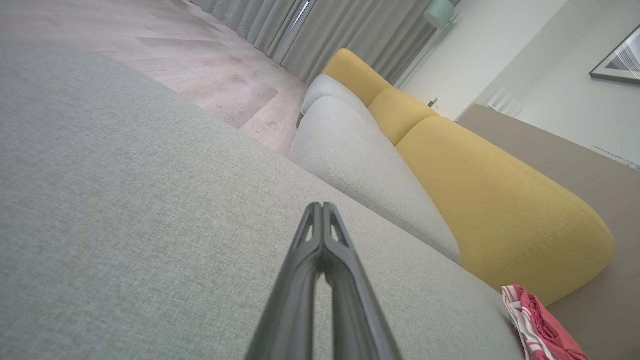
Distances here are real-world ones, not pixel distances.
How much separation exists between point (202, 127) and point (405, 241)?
35.9 centimetres

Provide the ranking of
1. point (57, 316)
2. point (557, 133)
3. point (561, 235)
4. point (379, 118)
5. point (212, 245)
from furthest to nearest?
point (379, 118), point (557, 133), point (561, 235), point (212, 245), point (57, 316)

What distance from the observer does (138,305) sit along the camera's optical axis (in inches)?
5.06

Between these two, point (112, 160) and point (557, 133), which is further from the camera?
point (557, 133)

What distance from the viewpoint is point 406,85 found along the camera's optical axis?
297.0cm

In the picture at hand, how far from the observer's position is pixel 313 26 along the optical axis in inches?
121.73

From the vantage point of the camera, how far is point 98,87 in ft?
0.803

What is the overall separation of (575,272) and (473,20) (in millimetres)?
2706

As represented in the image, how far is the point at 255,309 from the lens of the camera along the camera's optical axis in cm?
16.5

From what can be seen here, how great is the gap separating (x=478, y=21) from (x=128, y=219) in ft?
10.316

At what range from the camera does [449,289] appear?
367 mm

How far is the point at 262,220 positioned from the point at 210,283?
8.2 centimetres

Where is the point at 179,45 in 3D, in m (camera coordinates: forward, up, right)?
(1.548, 0.943, -0.912)

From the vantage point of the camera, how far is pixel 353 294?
64 millimetres

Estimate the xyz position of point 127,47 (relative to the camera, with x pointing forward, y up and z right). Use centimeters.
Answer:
(111.5, 68.3, -91.4)

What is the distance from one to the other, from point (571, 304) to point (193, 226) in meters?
1.079

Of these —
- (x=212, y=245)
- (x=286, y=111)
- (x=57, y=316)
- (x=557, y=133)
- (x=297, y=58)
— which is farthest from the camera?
(x=297, y=58)

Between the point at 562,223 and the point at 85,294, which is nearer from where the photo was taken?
the point at 85,294

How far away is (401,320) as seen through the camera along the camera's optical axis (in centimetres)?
24.4

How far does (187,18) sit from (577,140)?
9.926 feet

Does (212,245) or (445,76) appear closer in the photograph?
(212,245)

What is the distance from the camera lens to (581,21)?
4.677ft

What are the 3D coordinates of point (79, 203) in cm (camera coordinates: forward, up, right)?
(14.7, -0.8, -15.0)
